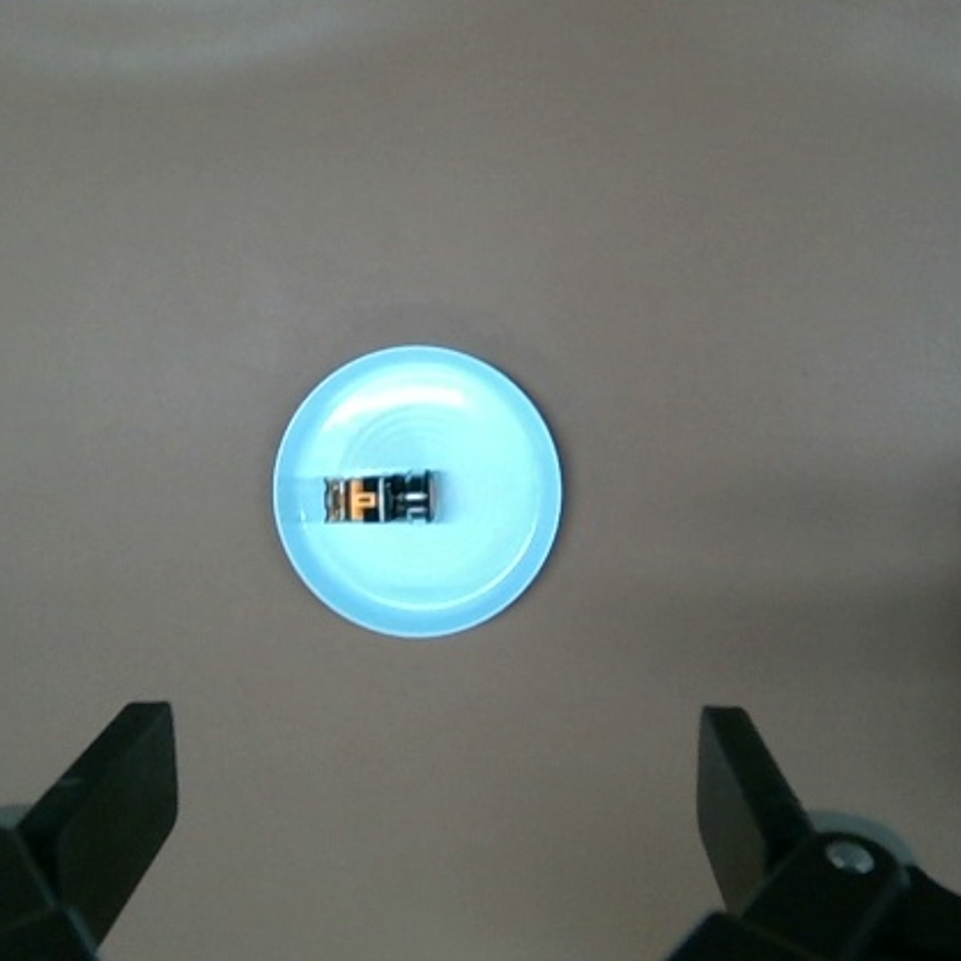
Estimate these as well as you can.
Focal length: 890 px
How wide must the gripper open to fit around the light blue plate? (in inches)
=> 7.3
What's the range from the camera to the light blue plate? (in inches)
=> 23.0
